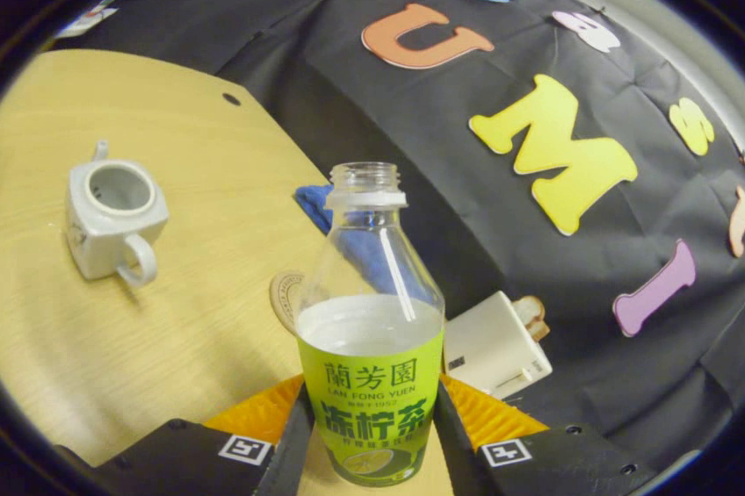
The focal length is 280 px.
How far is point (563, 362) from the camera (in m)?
0.54
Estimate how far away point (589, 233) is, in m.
0.51
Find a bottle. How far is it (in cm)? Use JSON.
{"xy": [370, 322], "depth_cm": 9.4}
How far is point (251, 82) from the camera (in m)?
0.71
